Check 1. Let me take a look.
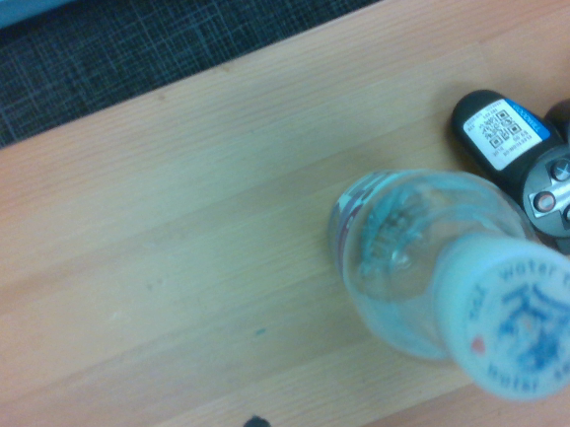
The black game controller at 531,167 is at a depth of 0.311m.
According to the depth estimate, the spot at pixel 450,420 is 0.362m from the camera.
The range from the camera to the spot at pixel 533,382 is 0.147m.
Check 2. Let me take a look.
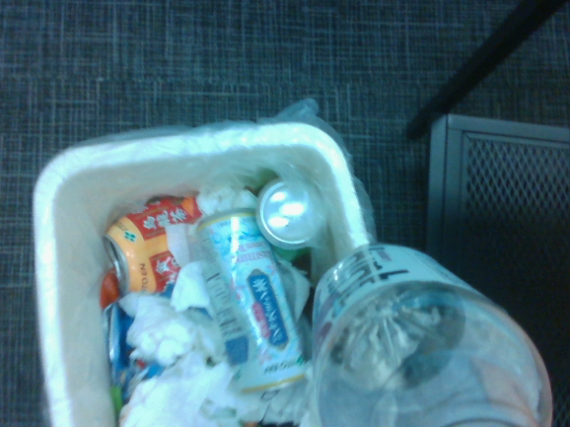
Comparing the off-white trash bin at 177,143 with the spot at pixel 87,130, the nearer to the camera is the off-white trash bin at 177,143.
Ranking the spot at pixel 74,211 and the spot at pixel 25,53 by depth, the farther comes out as the spot at pixel 25,53.
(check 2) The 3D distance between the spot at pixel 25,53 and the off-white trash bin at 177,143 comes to 0.365m.
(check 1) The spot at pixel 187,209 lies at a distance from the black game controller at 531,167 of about 0.193m.
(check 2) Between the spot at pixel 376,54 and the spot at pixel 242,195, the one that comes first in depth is the spot at pixel 242,195.
